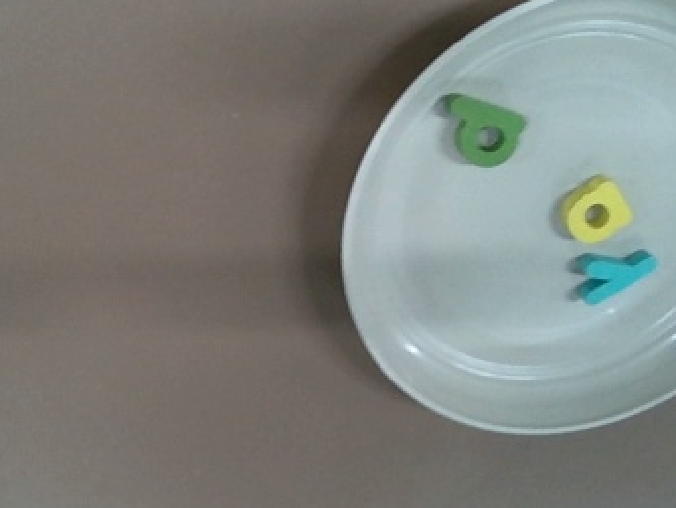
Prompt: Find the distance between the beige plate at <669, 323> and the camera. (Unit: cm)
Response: 37.0 centimeters or so.

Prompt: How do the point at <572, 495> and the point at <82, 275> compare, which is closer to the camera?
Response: It looks like the point at <82, 275> is nearer.

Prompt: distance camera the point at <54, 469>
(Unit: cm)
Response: Close to 36.6 centimeters.

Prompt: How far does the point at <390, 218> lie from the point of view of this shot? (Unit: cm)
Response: Looks like 32.7 centimeters.

